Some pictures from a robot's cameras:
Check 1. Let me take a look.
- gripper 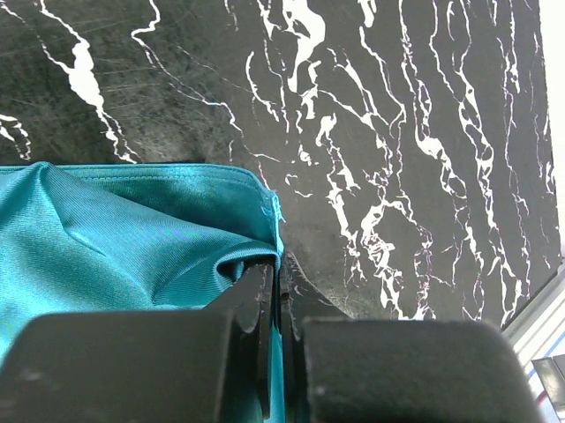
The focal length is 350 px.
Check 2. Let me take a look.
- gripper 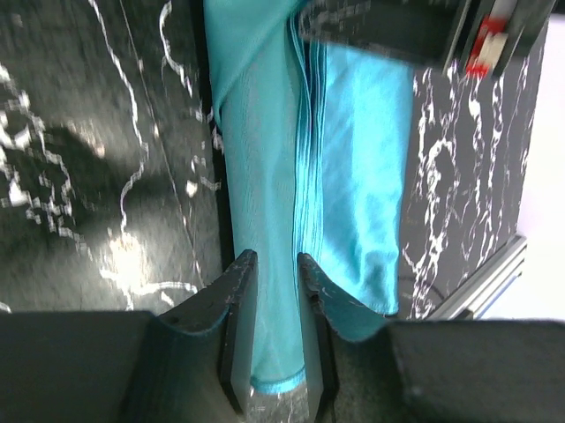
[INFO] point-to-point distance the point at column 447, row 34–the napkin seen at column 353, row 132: 11 centimeters
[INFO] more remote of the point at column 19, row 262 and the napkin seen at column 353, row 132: The napkin seen at column 353, row 132
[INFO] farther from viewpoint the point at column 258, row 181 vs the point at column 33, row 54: The point at column 258, row 181
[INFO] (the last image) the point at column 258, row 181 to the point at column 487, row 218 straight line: 40 centimeters
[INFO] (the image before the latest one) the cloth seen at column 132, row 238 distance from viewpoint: 15 centimeters
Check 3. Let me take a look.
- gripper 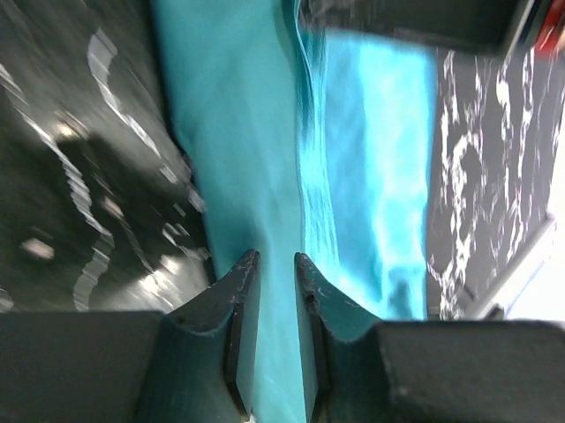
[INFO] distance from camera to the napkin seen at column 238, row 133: 15 centimeters
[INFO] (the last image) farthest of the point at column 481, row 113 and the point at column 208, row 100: The point at column 481, row 113
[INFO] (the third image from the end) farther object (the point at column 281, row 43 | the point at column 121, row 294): The point at column 281, row 43
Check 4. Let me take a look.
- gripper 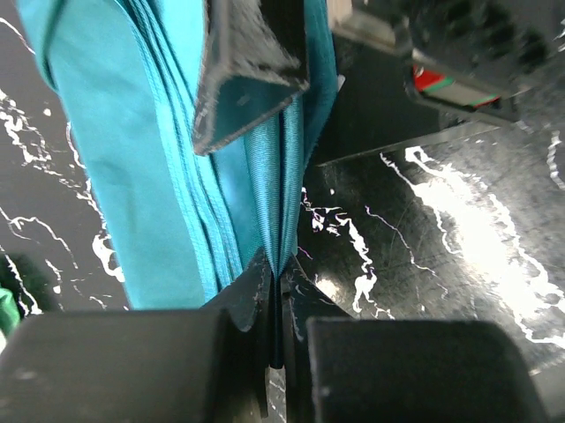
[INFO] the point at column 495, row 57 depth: 9 centimeters
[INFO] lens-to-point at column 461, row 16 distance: 8 centimeters
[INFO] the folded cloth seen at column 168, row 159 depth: 18 centimeters
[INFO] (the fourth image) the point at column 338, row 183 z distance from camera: 18 centimeters
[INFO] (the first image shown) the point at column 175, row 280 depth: 15 centimeters
